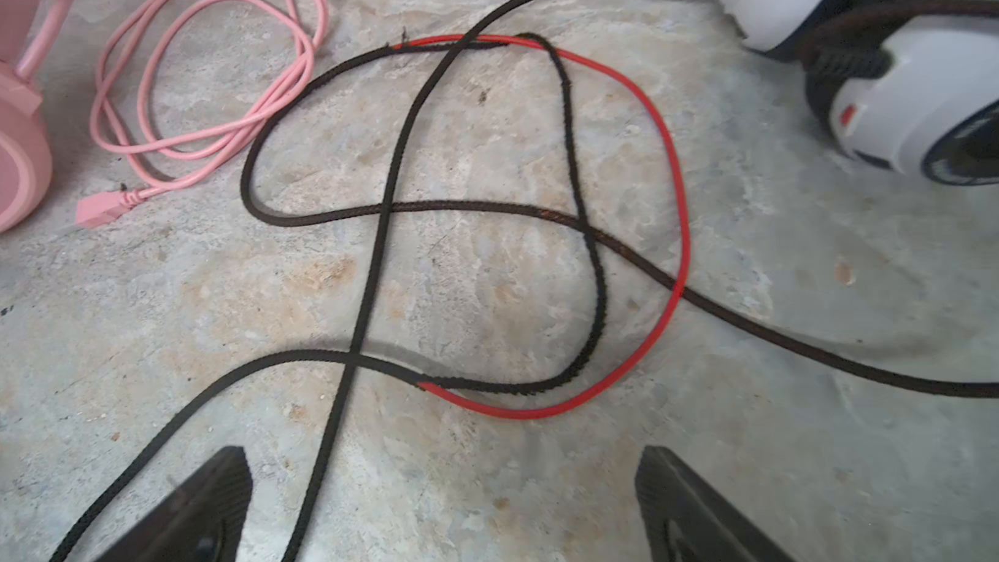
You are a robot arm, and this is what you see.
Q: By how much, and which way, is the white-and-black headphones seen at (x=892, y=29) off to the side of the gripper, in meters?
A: 0.153 to the right
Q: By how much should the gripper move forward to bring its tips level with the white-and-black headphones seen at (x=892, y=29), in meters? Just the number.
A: 0.089
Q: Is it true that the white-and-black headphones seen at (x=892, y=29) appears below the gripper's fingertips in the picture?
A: no
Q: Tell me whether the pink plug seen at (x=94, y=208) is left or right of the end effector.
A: left
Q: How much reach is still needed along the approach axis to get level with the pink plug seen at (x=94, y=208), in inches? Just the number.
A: 5.9
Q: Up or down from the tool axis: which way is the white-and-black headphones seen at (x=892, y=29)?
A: up
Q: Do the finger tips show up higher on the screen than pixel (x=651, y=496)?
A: yes
